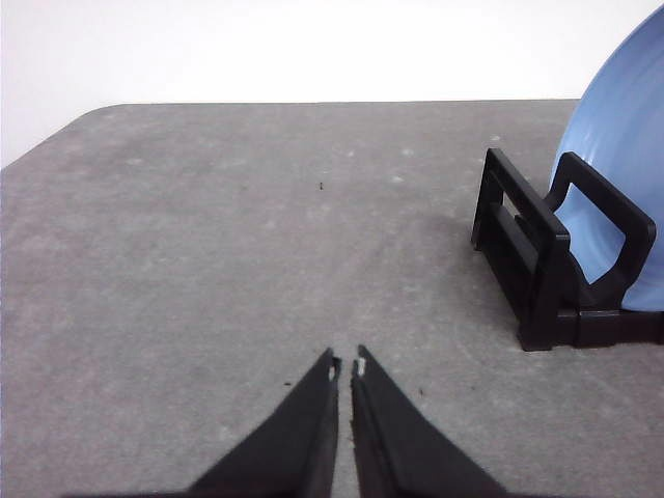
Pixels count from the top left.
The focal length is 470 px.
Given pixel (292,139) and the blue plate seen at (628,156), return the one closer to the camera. blue plate seen at (628,156)
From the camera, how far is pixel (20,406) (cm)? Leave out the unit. 25.2
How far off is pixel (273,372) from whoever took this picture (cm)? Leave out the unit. 26.8
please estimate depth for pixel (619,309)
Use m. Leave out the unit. 0.273
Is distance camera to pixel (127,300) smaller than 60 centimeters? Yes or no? Yes
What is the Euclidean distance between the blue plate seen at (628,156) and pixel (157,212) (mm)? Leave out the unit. 385
